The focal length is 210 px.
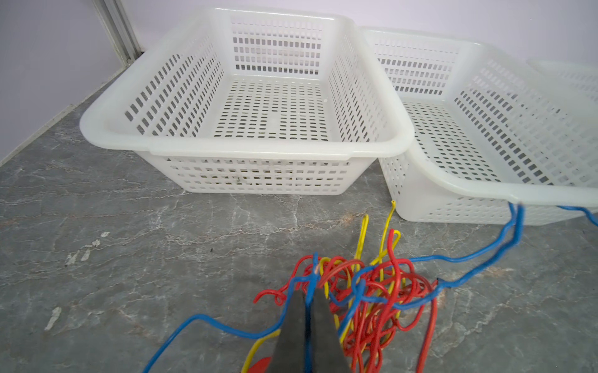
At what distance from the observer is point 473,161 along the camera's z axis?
0.326 metres

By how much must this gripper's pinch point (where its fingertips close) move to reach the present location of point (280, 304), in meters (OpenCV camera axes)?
(-0.019, 0.050, 0.094)

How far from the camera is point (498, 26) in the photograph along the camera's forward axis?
44.3 centimetres

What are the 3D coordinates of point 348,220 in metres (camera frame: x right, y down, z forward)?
(0.054, 0.041, 0.247)

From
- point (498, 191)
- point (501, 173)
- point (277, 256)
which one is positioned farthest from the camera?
point (501, 173)

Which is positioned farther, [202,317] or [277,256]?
[277,256]

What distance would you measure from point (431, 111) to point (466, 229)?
24.4 centimetres

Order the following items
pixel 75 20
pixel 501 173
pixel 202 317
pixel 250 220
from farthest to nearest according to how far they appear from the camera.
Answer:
1. pixel 75 20
2. pixel 501 173
3. pixel 250 220
4. pixel 202 317

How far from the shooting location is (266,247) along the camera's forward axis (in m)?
0.219

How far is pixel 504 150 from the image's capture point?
12.73 inches

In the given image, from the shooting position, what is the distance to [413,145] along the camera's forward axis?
0.171 metres

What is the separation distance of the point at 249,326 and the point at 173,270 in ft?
0.286

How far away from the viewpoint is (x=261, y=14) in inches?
14.40

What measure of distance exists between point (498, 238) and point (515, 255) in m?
0.023

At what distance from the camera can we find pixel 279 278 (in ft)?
0.662

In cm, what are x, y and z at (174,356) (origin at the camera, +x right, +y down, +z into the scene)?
(-9.8, 12.4, 16.0)

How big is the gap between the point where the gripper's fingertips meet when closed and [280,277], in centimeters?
11.6

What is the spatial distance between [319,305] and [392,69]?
43.6 centimetres

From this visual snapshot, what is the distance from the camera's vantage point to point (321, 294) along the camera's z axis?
3.43 inches

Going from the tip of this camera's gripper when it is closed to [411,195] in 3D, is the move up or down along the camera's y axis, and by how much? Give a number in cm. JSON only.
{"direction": "up", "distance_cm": 4.0}

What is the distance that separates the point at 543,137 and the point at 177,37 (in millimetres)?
499

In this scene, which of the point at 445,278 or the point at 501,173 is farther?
the point at 501,173

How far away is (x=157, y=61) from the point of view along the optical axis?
232 millimetres

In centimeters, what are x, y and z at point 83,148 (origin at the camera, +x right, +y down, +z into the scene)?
(-28.6, -4.3, 27.3)

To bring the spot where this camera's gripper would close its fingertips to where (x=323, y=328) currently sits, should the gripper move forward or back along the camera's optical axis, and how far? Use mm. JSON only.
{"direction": "back", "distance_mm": 24}

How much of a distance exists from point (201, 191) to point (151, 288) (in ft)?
0.318

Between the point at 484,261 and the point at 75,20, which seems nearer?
the point at 484,261
